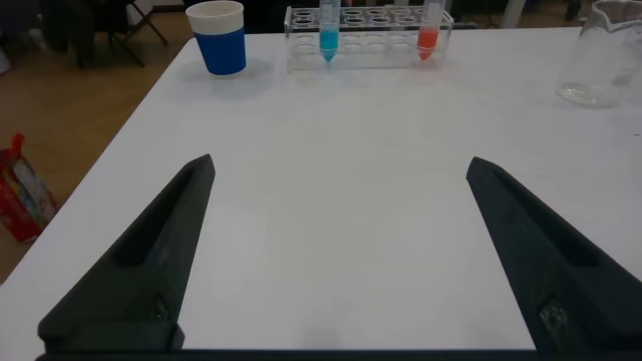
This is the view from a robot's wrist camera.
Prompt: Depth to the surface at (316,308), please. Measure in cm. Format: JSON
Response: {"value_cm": 23.0}

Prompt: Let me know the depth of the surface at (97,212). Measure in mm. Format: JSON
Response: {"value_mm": 298}

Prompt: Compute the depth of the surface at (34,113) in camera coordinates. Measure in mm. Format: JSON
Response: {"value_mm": 1775}

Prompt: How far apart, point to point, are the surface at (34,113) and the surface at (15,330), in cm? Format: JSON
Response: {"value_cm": 210.8}

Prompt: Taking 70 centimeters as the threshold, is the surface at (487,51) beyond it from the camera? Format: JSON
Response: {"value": false}

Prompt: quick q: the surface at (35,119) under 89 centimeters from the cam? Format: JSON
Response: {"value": false}

